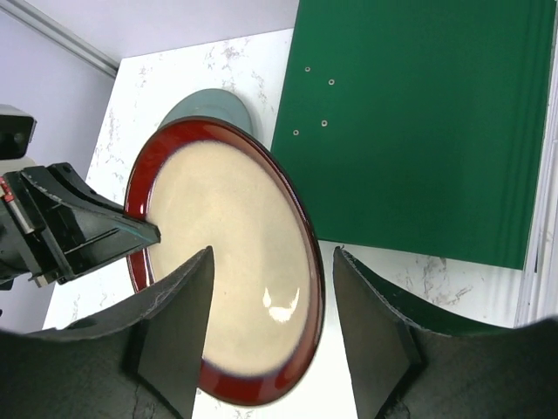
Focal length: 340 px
- Check whether the distance from the camera to the plate at <227, 254> exceeds 60 cm.
- no
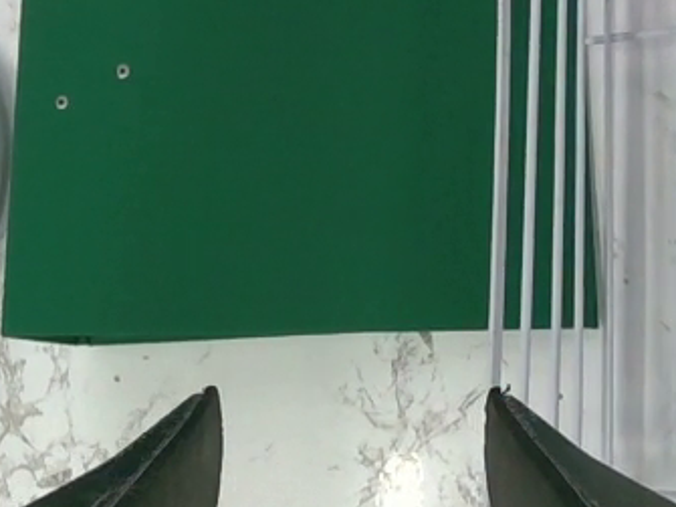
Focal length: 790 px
- Check whether the distance from the camera to the surface at <128, 192> exceeds 80 cm.
- no
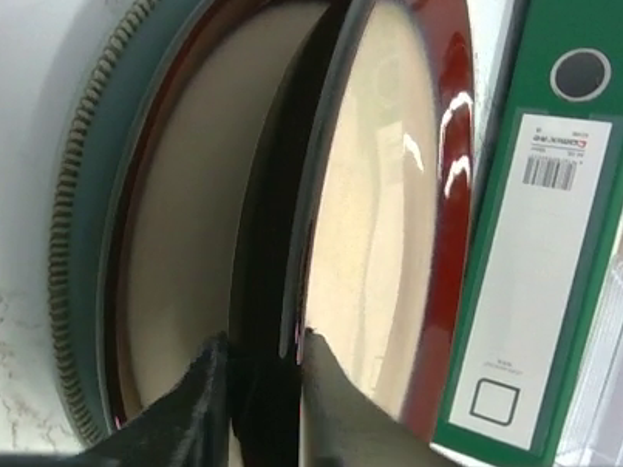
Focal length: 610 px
- Check whether the distance from the camera to the slate grey plate at <79, 223> exceeds 6 cm.
- yes
